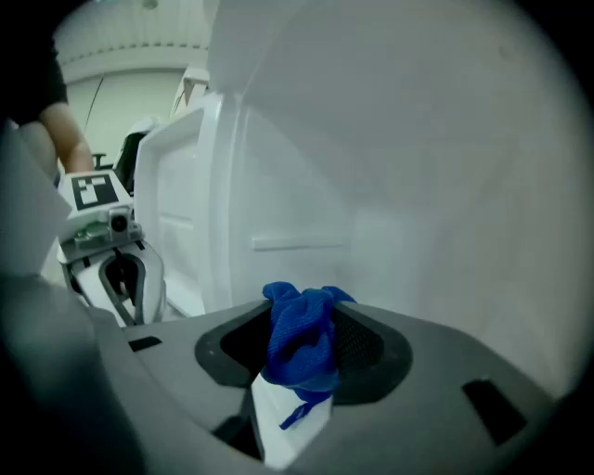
So how far is the spot at pixel <206, 325> from the spot at pixel <260, 303> (mm)?

42 millimetres.

How far is it from the spot at pixel <276, 350> over to the spot at pixel <380, 325> (mm)?

63 millimetres.

Do you see a bunched blue cloth anywhere?

Yes.

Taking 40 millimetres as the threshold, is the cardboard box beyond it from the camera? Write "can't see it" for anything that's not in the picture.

can't see it

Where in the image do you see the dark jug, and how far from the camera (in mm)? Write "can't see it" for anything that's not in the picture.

can't see it

